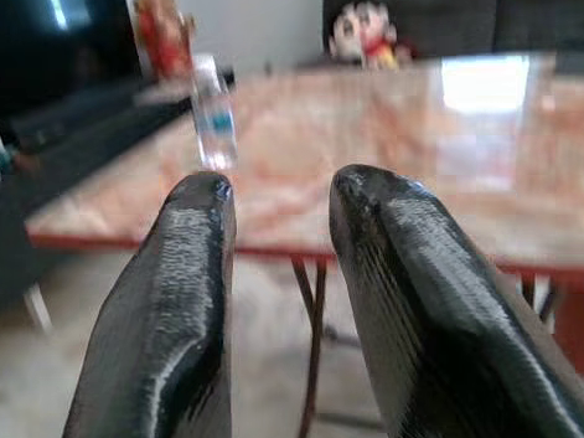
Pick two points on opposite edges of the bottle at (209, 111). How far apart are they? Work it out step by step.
Real size ≈ 5.0 cm
Endpoints: (194, 114), (231, 109)
Apparent size = √((231 - 194)² + (114 - 109)²) = 37 px
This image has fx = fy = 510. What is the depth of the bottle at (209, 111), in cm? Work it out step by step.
Distance = focal length × real size / apparent size = 510 × 5.0 / 37 = 68.9 cm
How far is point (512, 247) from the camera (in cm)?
39.4
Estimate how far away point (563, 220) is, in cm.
42.0
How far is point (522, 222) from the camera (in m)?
0.42
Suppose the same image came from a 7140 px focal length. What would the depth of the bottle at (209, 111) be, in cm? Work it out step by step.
Distance = focal length × real size / apparent size = 7140 × 5.0 / 37 = 964.9 cm
